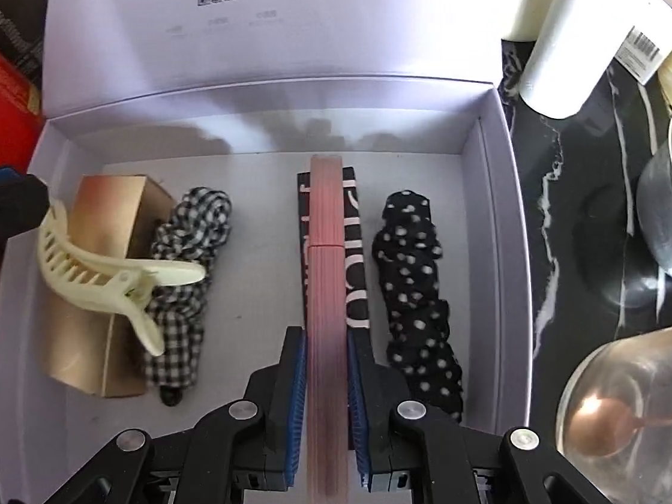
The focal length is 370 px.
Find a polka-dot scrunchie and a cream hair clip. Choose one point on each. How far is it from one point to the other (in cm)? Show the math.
Polka-dot scrunchie: at (415, 286), depth ≈ 13.7 cm
Cream hair clip: at (106, 275), depth ≈ 12.3 cm
Gap in the image plane ≈ 11.8 cm
Depth gap = 13.7 − 12.3 = 1.4 cm
Distance = √(gap in the image plane² + depth gap²) = √(11.8² + 1.4²) = 11.9 cm
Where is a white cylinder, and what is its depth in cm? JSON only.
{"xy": [574, 10], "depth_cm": 11.5}
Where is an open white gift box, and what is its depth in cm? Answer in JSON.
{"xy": [504, 251], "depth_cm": 11.9}
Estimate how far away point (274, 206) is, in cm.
17.7
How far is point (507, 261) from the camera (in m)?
0.116
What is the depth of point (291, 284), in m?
0.166
